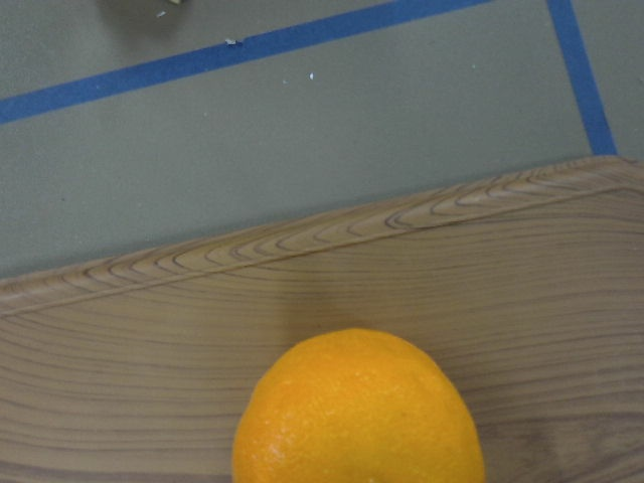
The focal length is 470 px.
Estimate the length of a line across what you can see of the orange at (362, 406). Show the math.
Actual size ≈ 6.5 cm
Edge pixels: (248, 406), (465, 406)
Size in pixels = 465 - 248 = 217 px
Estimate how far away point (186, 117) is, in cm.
18.9
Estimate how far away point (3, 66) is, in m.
0.190
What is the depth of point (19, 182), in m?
0.187
